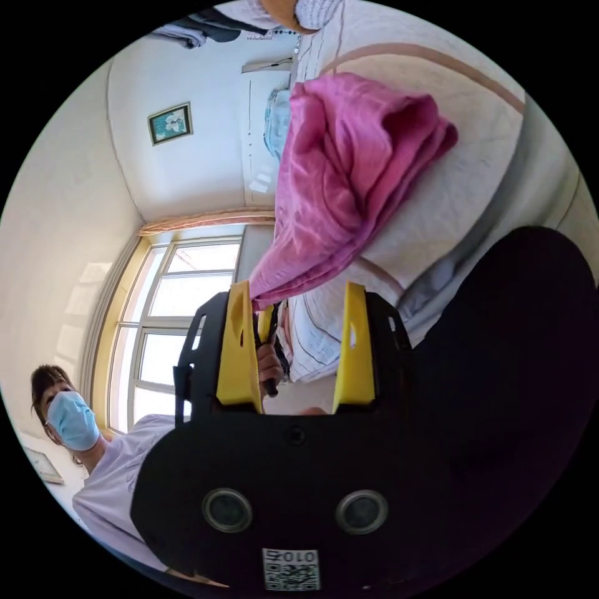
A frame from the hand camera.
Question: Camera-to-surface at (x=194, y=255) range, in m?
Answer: roughly 2.11 meters

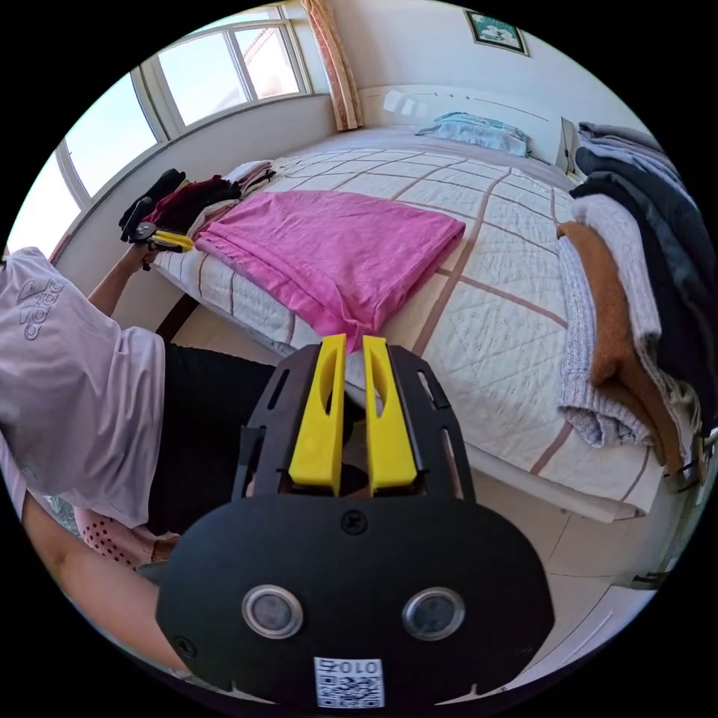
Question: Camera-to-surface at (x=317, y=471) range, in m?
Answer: roughly 0.06 meters

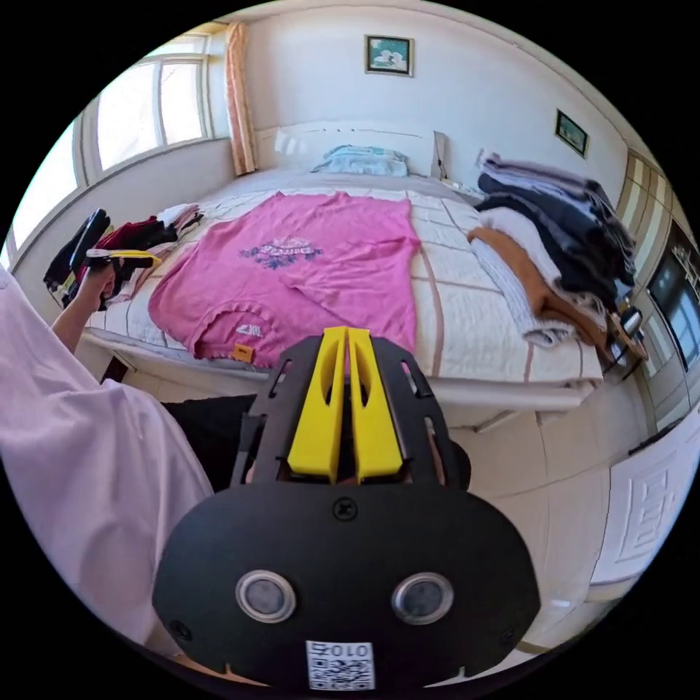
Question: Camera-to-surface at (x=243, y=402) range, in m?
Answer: roughly 0.28 meters

